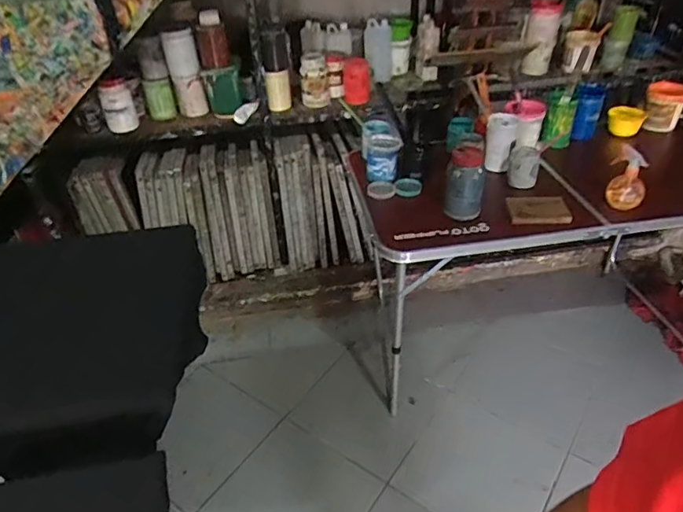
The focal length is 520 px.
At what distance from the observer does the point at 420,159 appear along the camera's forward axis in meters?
1.527

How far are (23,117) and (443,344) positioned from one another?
151.5cm

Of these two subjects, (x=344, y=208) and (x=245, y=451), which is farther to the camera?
(x=344, y=208)

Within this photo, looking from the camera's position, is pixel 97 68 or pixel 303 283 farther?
pixel 303 283

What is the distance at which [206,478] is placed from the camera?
1.464m

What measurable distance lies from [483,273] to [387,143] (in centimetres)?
85.8

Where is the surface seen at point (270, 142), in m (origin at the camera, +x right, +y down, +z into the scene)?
(-0.245, -0.391, 1.786)

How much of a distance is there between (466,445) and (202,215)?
1189 mm

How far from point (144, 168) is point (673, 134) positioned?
5.719 ft

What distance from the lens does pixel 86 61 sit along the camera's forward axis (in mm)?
1368

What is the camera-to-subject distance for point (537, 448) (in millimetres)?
1655

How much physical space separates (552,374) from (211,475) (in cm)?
118.1

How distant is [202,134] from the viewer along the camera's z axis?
68.27 inches

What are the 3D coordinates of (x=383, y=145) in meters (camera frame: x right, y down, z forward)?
(0.120, -0.316, 1.482)

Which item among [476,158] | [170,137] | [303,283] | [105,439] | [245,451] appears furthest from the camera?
[303,283]

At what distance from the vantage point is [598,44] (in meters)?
1.643

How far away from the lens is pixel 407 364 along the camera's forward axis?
1816mm

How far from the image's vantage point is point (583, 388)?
1.757m

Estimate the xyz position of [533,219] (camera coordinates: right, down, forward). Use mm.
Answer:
(497, -94, 1333)

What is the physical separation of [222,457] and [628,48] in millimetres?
1893

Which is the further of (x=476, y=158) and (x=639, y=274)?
(x=639, y=274)

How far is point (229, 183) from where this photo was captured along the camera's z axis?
5.974ft

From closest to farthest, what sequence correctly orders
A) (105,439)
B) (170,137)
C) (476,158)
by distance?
(105,439), (476,158), (170,137)
